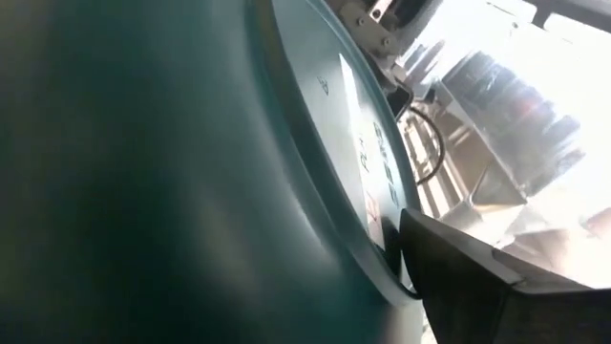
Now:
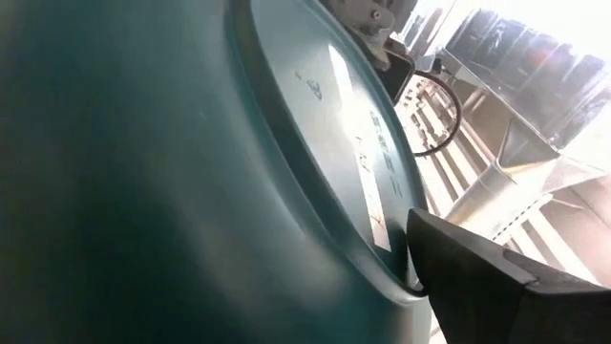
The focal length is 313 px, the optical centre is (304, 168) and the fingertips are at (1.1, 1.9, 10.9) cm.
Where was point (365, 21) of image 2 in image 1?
[376, 46]
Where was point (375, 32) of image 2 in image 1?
[384, 56]
